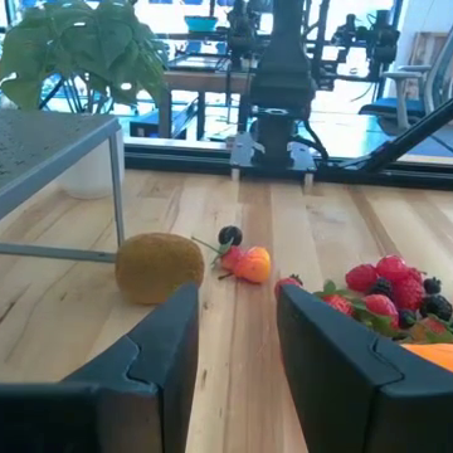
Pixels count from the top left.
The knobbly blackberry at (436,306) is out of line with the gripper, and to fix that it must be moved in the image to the left.
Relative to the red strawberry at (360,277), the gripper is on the left.
